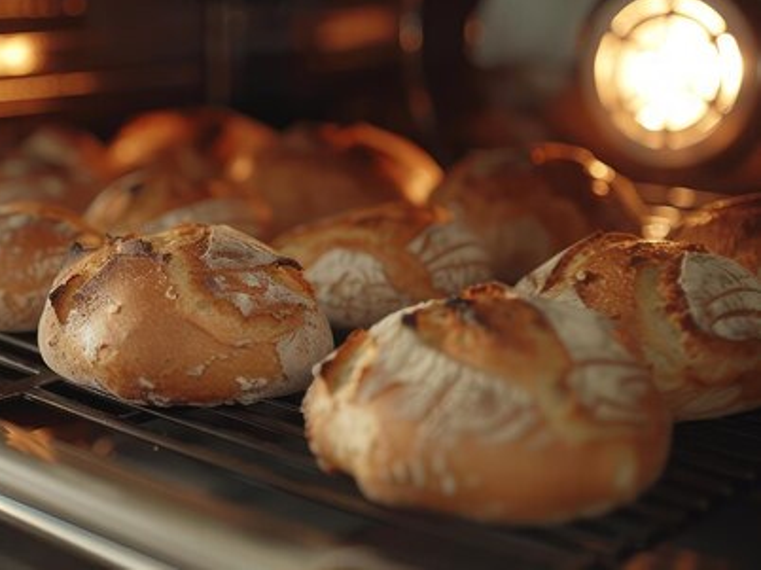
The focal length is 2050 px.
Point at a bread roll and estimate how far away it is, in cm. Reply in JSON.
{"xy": [489, 411], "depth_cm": 57.0}
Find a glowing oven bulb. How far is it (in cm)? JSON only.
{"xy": [667, 71], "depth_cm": 88.9}
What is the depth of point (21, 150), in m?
0.935
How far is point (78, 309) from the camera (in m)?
0.679
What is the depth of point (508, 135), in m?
0.994
